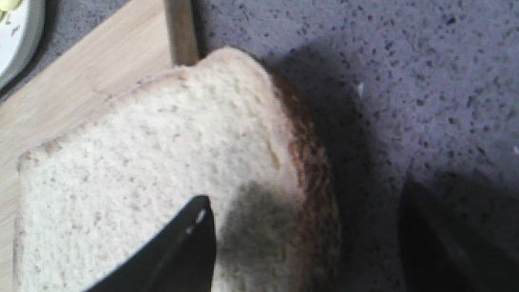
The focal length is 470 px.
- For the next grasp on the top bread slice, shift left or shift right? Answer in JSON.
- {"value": "left"}
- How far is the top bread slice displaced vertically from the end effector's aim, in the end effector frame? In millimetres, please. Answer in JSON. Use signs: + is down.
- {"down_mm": -12}
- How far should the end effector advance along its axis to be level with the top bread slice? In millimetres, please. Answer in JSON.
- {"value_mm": 31}
